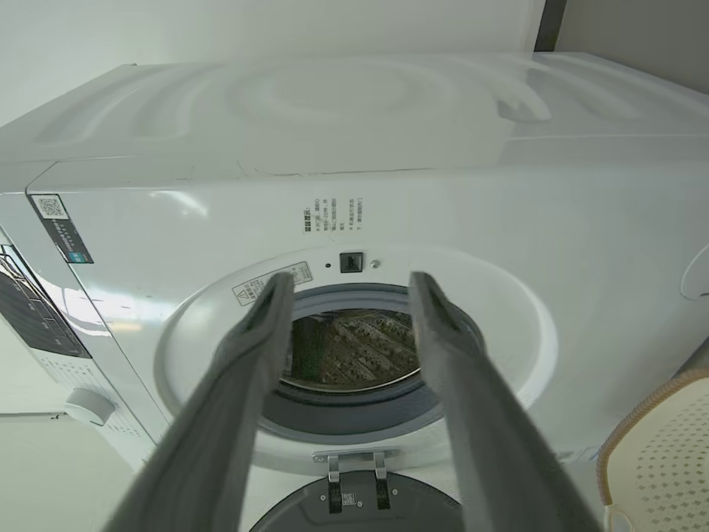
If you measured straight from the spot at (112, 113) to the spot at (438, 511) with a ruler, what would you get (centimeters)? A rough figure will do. About 70 centimeters.
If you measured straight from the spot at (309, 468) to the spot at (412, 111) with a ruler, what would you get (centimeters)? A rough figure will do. About 57 centimeters.
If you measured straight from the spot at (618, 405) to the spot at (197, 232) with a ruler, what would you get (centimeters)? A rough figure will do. About 64 centimeters.
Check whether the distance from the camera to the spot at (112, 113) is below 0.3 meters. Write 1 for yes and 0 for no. 0
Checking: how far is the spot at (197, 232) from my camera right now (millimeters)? About 294 millimeters.
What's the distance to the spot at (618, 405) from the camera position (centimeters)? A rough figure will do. About 55 centimeters.
